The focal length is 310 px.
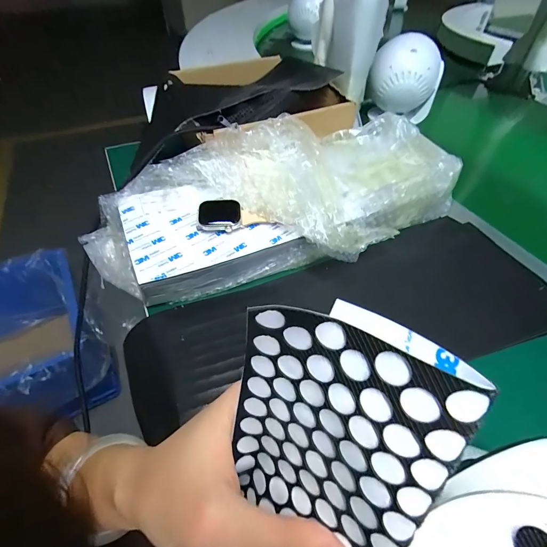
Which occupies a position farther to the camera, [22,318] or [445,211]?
[22,318]

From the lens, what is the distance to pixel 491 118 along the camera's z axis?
69.7 centimetres

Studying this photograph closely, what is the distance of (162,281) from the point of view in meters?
0.263

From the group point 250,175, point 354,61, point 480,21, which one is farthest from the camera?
point 480,21

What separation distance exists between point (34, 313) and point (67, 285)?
0.192 m

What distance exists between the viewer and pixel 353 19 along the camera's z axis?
1.333 ft

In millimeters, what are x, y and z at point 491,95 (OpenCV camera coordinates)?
(478, -391, 684)

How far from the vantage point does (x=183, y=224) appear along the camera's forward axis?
30.7 centimetres

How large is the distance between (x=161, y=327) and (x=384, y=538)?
0.782 feet

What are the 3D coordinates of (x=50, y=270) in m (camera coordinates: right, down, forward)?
(-0.684, -0.011, 0.960)

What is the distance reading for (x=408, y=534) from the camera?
0.302ft

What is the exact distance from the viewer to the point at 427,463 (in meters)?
0.085

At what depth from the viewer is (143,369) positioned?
0.293 m

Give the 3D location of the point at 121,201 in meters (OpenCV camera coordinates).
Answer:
(-0.156, -0.073, 0.319)

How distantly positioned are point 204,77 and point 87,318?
0.422 meters

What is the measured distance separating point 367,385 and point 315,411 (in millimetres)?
24

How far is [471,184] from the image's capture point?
0.757 metres

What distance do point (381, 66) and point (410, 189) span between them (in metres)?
0.294

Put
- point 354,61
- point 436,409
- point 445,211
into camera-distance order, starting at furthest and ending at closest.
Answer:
point 354,61 → point 445,211 → point 436,409

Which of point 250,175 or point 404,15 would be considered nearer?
point 250,175

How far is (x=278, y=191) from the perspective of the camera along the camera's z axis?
308mm

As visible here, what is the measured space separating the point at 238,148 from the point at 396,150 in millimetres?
187

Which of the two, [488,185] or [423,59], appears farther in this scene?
[488,185]
